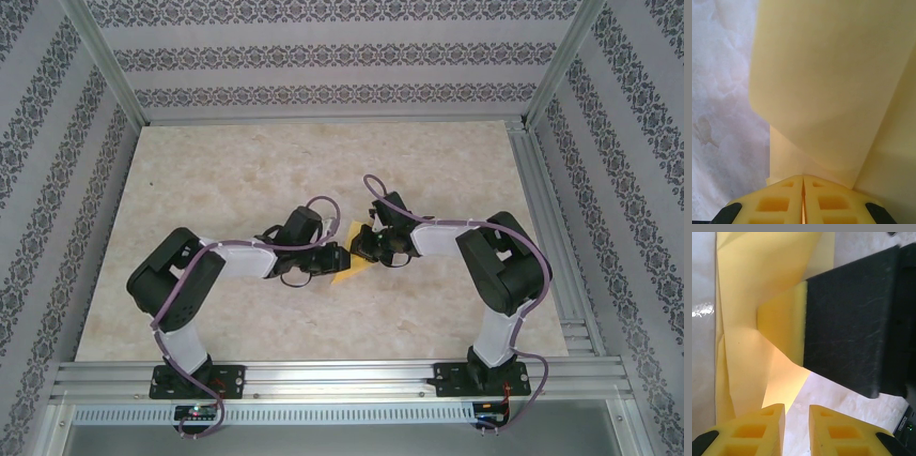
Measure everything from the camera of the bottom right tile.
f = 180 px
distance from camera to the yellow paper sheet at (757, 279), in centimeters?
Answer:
Approx. 10.1 centimeters
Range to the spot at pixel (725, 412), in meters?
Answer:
Approx. 0.094 meters
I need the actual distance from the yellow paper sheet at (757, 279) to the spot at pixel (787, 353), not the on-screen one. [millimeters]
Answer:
Approx. 50 millimeters
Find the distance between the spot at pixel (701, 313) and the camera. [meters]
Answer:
Approx. 0.081 meters
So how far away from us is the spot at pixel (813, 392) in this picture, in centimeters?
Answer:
Approx. 14.9 centimeters
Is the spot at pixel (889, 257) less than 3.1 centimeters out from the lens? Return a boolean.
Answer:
False
